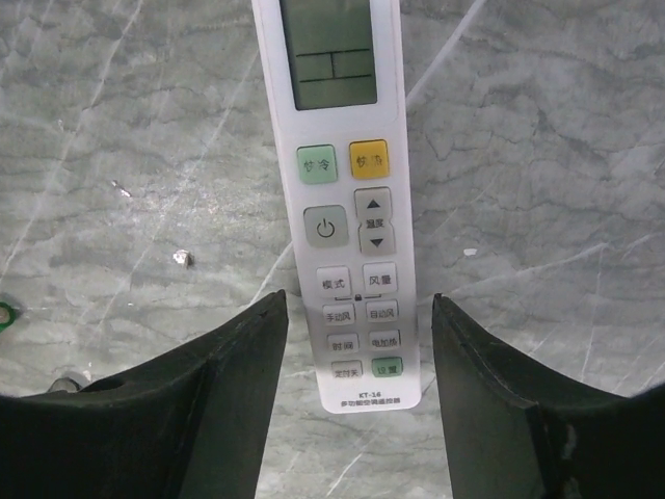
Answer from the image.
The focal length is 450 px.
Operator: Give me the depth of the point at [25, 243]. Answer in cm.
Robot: It's roughly 16.2 cm from the lens.
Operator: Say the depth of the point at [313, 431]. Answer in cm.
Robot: I'd estimate 19.0 cm.
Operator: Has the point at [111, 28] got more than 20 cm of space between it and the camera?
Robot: No
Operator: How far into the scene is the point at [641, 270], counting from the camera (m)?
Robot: 0.148 m, roughly.
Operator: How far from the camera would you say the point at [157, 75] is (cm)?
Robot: Its depth is about 13.6 cm.
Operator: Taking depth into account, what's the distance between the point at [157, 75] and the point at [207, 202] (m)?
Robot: I get 0.040 m.
